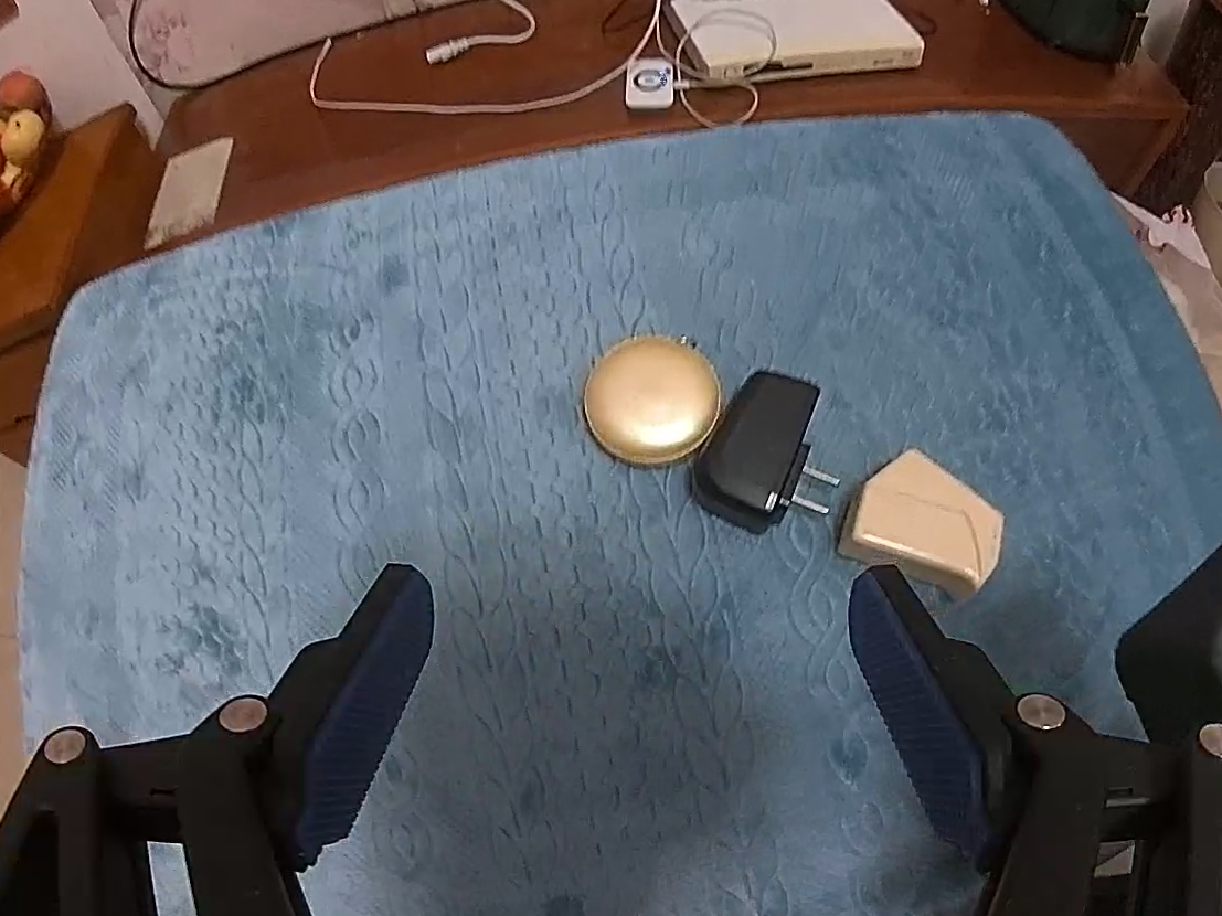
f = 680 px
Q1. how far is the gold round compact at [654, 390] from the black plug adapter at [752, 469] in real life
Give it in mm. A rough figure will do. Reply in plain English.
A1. 50 mm or so.

